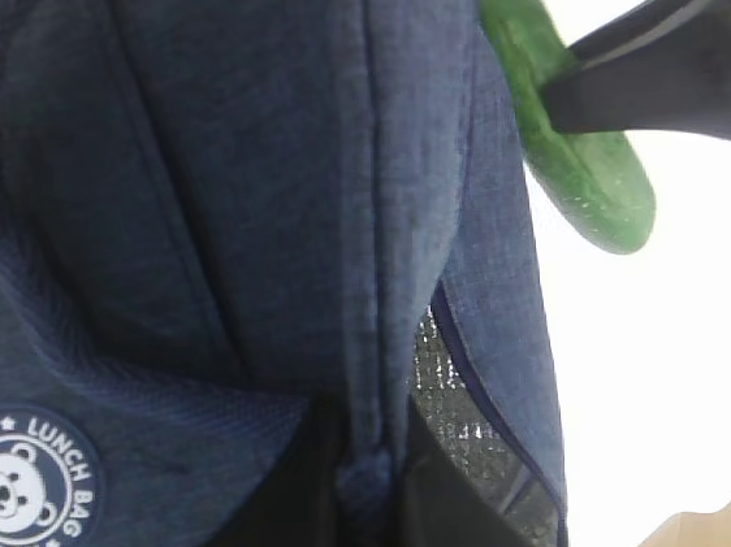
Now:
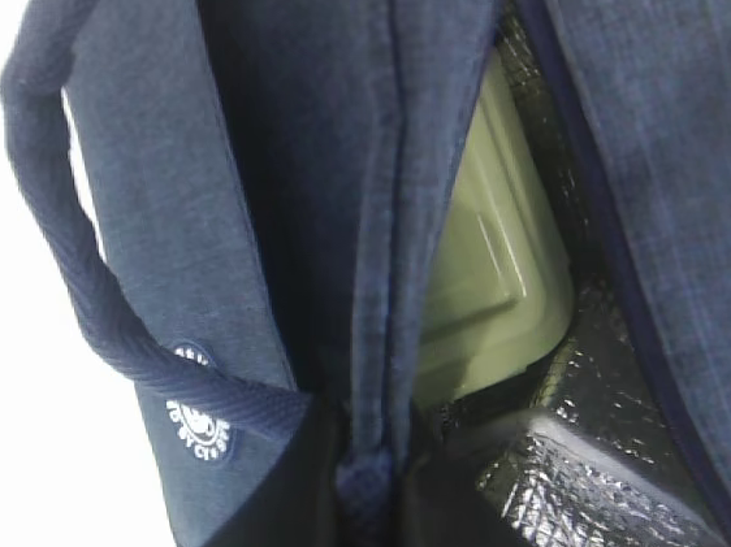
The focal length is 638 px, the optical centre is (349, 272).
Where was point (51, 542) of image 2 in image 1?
out of view
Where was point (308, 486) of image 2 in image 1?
on the gripper
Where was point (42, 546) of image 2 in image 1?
out of view
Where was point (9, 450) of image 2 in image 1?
out of view
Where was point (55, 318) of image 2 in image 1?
out of view
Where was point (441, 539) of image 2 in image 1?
on the gripper
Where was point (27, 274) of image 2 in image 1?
out of view
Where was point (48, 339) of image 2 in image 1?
out of view
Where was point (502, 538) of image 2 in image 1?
on the gripper
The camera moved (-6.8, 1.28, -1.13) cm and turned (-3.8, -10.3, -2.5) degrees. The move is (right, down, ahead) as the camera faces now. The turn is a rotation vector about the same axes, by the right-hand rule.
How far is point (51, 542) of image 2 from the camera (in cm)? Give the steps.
Match in image 1: out of view, so can't triangulate
Estimated depth ≈ 23.5 cm
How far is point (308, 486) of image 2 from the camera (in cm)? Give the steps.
Match in image 1: it moves with the camera, so can't triangulate
Estimated depth ≈ 8.5 cm
